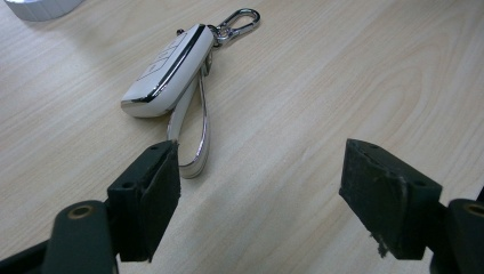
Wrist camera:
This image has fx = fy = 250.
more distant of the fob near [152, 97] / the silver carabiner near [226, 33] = silver carabiner
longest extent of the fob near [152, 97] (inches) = 2.7
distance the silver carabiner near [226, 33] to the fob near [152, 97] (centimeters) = 8.5
